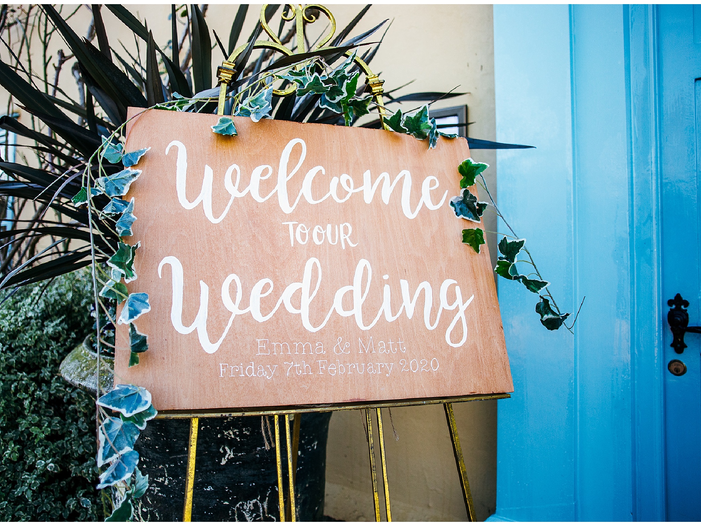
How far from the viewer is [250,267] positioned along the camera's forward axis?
0.75m

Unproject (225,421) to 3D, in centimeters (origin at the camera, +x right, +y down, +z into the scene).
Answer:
(-30, 38, 96)

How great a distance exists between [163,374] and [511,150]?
111 cm

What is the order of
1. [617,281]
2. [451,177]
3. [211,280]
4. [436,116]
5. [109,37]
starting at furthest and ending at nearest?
[109,37]
[436,116]
[617,281]
[451,177]
[211,280]

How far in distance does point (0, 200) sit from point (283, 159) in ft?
8.80

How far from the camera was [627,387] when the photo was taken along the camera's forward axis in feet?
3.83

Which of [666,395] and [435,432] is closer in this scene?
[666,395]

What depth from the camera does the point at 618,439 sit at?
1.16 m

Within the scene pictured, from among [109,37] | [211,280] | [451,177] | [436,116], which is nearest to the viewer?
[211,280]

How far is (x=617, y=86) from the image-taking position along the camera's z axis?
117cm

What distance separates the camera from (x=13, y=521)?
47.4 inches

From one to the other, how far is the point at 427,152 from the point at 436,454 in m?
1.10

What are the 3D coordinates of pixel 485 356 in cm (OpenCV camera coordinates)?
(27, 19, 82)

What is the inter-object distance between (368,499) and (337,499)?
134 millimetres

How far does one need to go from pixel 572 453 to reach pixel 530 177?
81cm

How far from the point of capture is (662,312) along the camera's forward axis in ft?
3.89

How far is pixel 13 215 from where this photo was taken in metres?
2.38

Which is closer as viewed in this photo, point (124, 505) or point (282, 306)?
point (124, 505)

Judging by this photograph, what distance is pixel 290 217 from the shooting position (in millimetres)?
788

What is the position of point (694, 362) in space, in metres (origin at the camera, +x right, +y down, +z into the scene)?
(0.97, 0.28, 1.16)

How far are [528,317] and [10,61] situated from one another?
3.18 metres

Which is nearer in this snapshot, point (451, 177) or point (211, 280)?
point (211, 280)

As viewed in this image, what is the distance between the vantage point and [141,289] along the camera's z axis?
68 centimetres
